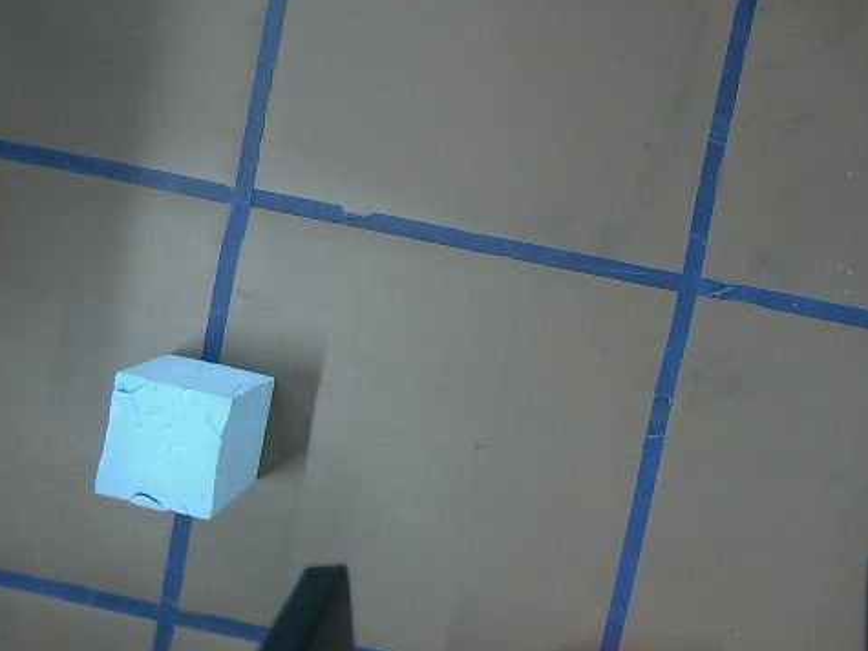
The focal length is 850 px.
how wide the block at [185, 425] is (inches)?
Roughly 3.0 in
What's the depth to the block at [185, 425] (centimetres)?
Roughly 40.8 cm
